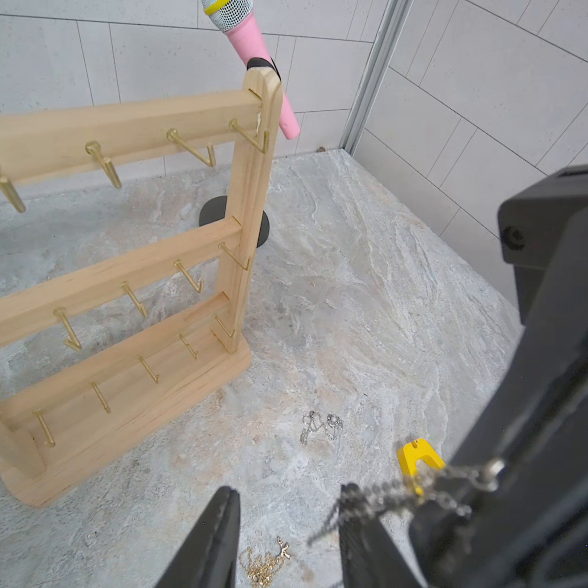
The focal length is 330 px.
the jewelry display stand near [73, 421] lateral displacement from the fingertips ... left 199 millimetres
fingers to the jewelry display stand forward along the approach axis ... 163 millimetres
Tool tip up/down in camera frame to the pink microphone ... up
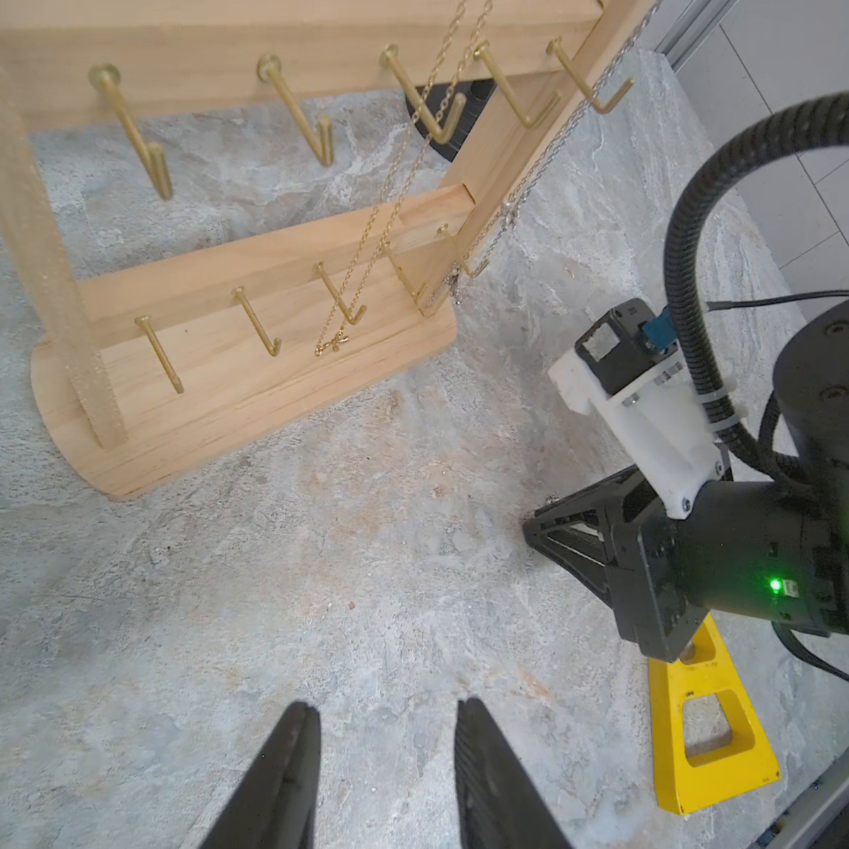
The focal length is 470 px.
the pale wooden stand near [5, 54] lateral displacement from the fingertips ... left 70 millimetres
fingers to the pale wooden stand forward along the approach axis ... 45 millimetres
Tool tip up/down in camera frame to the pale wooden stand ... up
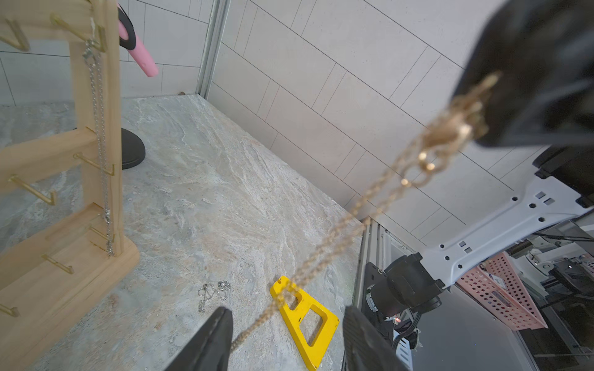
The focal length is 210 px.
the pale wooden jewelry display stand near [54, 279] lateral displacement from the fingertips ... left 259 millimetres
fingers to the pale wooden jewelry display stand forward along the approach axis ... 103 millimetres
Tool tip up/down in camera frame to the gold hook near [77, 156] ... up
